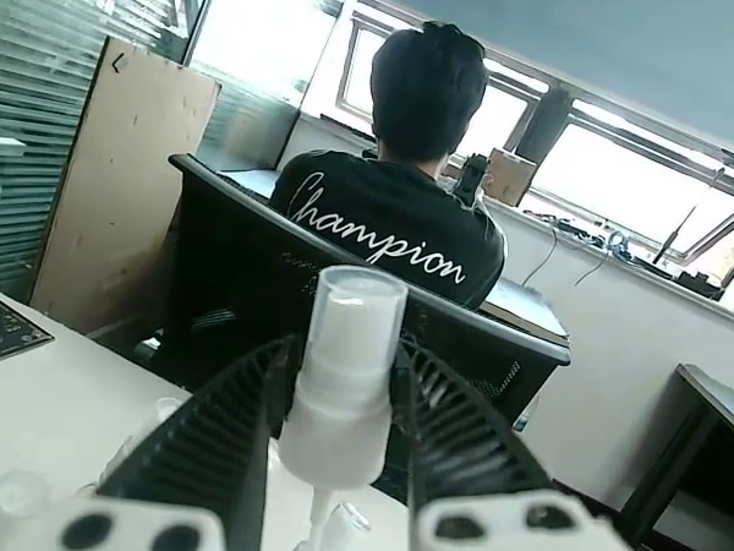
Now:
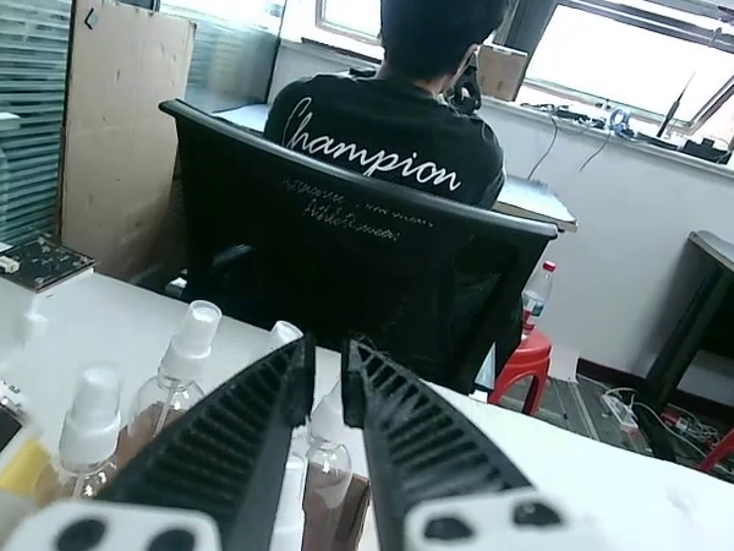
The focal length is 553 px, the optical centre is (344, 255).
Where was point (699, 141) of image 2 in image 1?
[693, 274]
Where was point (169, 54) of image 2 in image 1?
[189, 109]
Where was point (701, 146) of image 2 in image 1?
[695, 279]
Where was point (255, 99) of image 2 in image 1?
[265, 165]
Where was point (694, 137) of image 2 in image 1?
[688, 269]
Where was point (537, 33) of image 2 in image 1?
[547, 146]
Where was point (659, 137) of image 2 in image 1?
[655, 264]
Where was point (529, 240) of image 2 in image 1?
[537, 361]
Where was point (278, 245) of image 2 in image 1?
[266, 319]
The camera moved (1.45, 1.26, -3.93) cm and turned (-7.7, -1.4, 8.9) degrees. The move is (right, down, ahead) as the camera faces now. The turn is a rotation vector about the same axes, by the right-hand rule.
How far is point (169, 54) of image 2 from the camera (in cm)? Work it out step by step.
In image 1: (189, 109)
Lens distortion: small
Corrected for the turn = (189, 109) rotated by (7.7, 1.4, -8.9) degrees = (170, 54)
Parallax in x = 170 - 169 = 1 px, too small to triangulate
Depth: about 135.8 cm
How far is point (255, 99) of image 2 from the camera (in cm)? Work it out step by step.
In image 1: (265, 165)
Lens distortion: small
Corrected for the turn = (265, 165) rotated by (7.7, 1.4, -8.9) degrees = (257, 100)
Parallax in x = 257 - 255 = 2 px, too small to triangulate
Depth: about 213.0 cm
